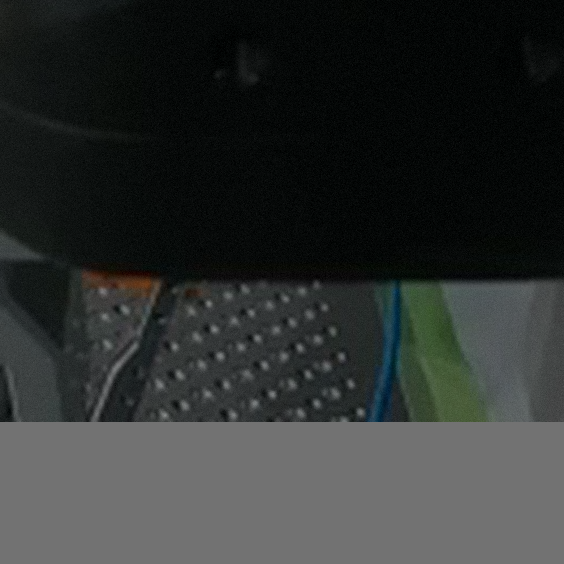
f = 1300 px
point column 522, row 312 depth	691 millimeters
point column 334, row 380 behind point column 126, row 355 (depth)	309 millimeters
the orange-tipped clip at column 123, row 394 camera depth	252 millimeters
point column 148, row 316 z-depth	244 millimeters
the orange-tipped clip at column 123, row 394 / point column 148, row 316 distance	19 millimeters
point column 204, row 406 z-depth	504 millimeters
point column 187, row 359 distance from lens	528 millimeters
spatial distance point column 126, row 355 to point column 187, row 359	283 millimeters
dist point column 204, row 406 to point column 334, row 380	74 millimeters
